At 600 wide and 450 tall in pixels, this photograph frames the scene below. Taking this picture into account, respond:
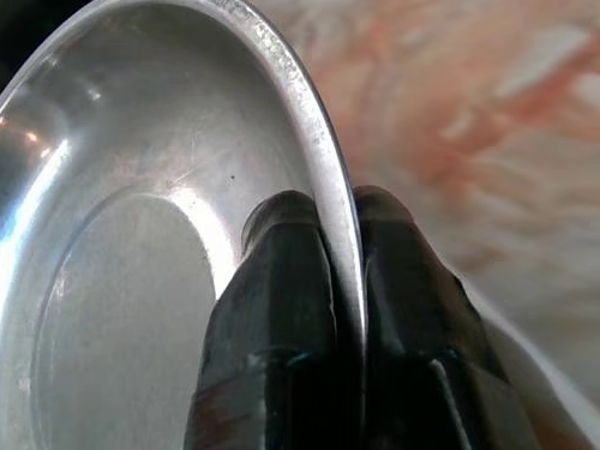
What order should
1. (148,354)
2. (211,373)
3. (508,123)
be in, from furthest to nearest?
(508,123) > (148,354) > (211,373)

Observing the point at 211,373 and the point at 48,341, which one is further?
the point at 48,341

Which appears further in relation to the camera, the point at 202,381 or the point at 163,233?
the point at 163,233

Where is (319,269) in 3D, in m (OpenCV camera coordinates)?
(0.003, 0.006, 0.067)

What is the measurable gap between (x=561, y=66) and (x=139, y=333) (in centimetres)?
17.2

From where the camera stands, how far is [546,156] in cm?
15.9

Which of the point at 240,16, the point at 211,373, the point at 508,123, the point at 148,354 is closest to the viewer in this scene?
the point at 211,373

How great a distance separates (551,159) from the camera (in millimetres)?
157

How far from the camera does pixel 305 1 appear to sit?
0.345m

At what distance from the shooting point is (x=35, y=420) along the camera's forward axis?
163 mm

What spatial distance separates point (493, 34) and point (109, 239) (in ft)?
0.589

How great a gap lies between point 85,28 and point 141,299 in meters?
0.085

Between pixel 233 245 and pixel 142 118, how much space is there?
2.34 inches

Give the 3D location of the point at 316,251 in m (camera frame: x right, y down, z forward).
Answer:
(0.002, 0.004, 0.070)

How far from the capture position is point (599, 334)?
4.65 inches

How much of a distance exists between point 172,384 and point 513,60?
0.174 meters

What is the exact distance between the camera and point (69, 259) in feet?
0.571

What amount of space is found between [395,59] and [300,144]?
18.1cm

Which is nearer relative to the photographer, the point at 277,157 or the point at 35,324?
the point at 277,157

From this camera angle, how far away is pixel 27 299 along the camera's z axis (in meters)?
0.183

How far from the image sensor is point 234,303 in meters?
0.066

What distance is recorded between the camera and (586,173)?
0.484 feet

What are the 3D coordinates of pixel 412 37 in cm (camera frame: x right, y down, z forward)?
(5.7, -9.5, 24.2)
